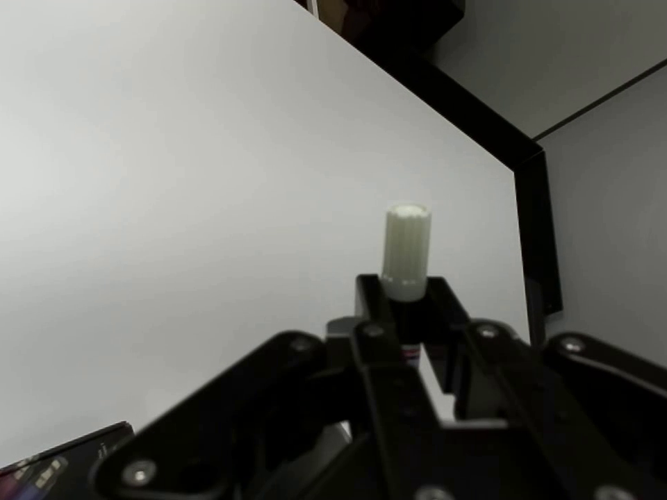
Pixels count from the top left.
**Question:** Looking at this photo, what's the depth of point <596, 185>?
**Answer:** 111.8 cm

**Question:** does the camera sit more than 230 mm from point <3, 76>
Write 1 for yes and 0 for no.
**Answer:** 1

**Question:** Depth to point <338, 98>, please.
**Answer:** 65.5 cm

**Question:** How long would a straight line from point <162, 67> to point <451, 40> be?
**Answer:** 160.0 cm

